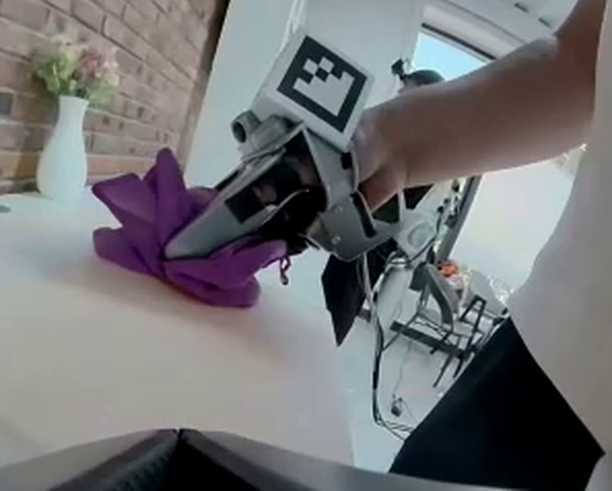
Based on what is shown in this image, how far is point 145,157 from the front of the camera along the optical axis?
3.424 ft

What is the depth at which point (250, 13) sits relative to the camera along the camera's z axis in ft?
4.031

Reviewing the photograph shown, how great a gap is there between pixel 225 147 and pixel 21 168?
968 millimetres

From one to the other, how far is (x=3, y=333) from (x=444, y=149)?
0.371 m

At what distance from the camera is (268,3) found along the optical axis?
1.224m

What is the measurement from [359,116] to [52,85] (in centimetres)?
57.4

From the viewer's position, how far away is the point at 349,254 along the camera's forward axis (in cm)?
25.9

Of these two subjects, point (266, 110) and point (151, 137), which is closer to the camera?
point (266, 110)

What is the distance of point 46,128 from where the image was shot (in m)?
0.499

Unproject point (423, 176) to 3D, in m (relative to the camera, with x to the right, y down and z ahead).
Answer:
(0.098, -0.056, 0.271)

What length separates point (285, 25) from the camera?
4.112ft

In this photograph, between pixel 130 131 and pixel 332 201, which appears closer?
pixel 332 201

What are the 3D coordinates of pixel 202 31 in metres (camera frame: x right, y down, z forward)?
(-0.371, -0.943, 1.195)

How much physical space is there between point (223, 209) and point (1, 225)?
36.7 cm

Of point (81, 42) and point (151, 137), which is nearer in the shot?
point (81, 42)

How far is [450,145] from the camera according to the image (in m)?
0.257

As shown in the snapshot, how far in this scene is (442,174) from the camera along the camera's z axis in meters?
0.273

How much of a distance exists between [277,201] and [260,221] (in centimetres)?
2.0

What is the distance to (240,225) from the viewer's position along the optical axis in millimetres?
212

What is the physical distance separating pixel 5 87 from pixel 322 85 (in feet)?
1.879

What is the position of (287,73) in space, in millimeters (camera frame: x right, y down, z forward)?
(-6, -113, 200)

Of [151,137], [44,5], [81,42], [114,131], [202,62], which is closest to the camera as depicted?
[44,5]

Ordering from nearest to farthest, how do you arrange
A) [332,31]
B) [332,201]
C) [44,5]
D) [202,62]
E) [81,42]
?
1. [332,201]
2. [44,5]
3. [81,42]
4. [202,62]
5. [332,31]
